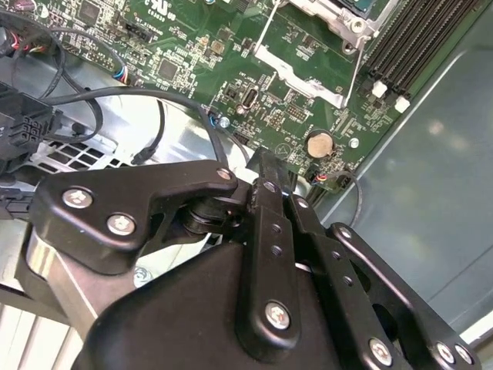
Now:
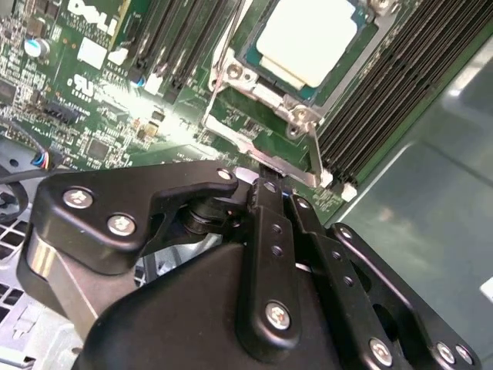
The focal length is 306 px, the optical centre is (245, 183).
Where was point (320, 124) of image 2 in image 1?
[375, 37]
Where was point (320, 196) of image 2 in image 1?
[371, 115]
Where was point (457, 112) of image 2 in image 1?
out of view
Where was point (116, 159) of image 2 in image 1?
[183, 79]
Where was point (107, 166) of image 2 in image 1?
[174, 87]
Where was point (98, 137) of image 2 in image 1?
[169, 57]
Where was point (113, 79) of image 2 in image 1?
out of view
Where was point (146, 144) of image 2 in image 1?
[212, 63]
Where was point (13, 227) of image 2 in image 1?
[86, 151]
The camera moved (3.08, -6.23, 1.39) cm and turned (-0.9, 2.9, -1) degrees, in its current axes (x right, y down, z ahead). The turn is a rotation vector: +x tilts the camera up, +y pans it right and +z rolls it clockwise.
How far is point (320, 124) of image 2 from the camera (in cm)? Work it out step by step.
In image 1: (375, 37)
Lens distortion: small
Without the rotation = (375, 37) rotated by (0.9, -2.9, 1) degrees = (360, 36)
Parallax in y = 36 - 124 = -88 px
Pixels from centre = 36 - 183 = -147 px
Depth = (focal length * move down - pixels from centre * move ahead) / parallax = (306 * (-6.23) - (-147) * 1.39) / (-88) = (-1906.38 - (-204.33)) / (-88) = -1702.05 / (-88) = 19.3 cm
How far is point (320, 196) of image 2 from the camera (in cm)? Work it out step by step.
In image 1: (371, 115)
Lens distortion: small
Without the rotation = (371, 115) rotated by (0.9, -2.9, 1) degrees = (355, 113)
Parallax in y = 113 - 196 = -83 px
Pixels from centre = 113 - 183 = -70 px
Depth = (focal length * move down - pixels from centre * move ahead) / parallax = (306 * (-6.23) - (-70) * 1.39) / (-83) = (-1906.38 - (-97.3)) / (-83) = -1809.08 / (-83) = 21.8 cm
